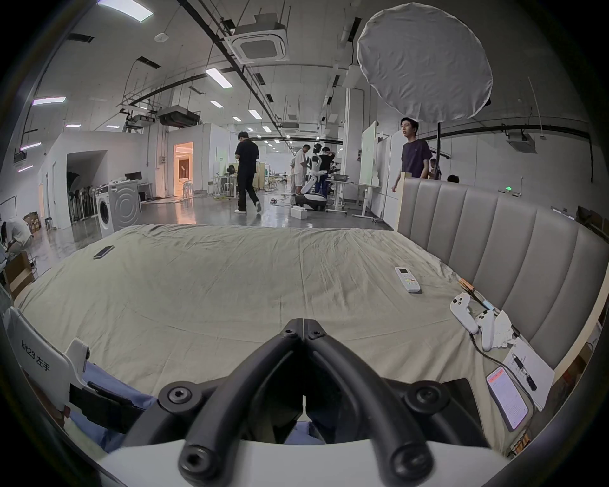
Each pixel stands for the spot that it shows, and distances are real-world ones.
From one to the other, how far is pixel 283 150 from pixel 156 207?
16.296ft

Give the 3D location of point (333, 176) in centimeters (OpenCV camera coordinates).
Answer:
(64.2, -152.3, 384.5)

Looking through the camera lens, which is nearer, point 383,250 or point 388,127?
point 383,250

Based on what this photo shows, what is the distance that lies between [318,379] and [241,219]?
3.438 meters

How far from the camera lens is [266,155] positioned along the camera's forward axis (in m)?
6.349

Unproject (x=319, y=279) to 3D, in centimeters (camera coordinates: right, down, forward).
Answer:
(4.3, 10.5, 52.3)

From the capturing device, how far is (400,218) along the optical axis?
0.985 metres

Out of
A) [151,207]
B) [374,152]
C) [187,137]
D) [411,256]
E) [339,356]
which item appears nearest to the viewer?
[339,356]

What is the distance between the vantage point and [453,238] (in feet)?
1.863

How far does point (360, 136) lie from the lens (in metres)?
5.012

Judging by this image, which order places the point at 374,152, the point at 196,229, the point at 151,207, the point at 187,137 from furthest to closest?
the point at 187,137 → the point at 151,207 → the point at 374,152 → the point at 196,229

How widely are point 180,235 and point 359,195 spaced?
5.147 metres

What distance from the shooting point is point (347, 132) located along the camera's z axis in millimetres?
4980

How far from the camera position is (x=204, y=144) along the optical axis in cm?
561.4

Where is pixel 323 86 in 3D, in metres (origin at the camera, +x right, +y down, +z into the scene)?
(0.686, -5.877, 5.022)

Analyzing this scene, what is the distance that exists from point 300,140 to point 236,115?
2983 millimetres

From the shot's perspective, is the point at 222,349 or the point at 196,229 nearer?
the point at 222,349

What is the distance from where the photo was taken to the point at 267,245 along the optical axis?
743 millimetres

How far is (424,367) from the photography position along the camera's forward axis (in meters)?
0.234

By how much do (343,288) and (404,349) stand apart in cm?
23.8

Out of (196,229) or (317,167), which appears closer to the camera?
(196,229)

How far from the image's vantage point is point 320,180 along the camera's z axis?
4.048m

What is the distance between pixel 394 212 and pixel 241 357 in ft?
10.091
